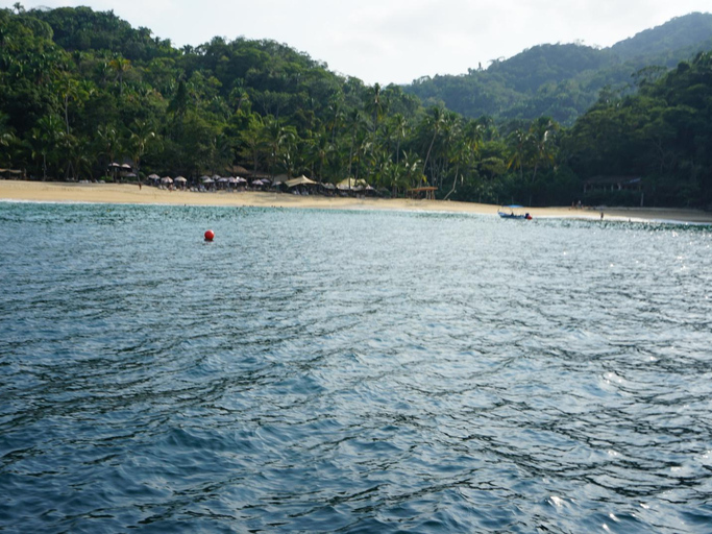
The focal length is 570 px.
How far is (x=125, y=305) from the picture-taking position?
15165 mm

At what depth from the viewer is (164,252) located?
25.8 meters

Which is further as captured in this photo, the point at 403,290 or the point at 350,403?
the point at 403,290

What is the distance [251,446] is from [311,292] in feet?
35.7

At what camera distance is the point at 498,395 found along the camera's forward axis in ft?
32.1

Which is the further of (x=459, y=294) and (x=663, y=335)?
(x=459, y=294)

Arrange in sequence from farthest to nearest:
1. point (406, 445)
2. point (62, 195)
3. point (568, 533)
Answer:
point (62, 195) → point (406, 445) → point (568, 533)

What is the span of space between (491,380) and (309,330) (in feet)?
15.8

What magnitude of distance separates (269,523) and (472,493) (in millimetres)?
2360

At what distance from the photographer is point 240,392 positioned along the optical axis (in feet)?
30.5

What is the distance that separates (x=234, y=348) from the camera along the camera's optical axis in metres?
11.7

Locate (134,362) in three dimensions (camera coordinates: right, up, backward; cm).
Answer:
(-412, -178, -1054)

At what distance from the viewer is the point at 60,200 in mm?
56765

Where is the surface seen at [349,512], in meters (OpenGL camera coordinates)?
(-0.07, -2.61, -6.04)

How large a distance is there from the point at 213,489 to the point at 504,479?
345 centimetres

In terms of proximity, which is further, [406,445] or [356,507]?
[406,445]

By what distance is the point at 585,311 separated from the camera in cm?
1731

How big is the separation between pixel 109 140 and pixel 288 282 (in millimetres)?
62460

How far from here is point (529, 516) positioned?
20.2 ft

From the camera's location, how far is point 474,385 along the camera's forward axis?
10.2 meters

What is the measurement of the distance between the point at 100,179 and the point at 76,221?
41163mm

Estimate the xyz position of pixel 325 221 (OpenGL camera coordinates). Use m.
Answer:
(-2.79, 4.18, -52.38)

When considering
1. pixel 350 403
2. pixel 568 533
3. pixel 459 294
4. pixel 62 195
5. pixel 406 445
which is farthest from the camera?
pixel 62 195
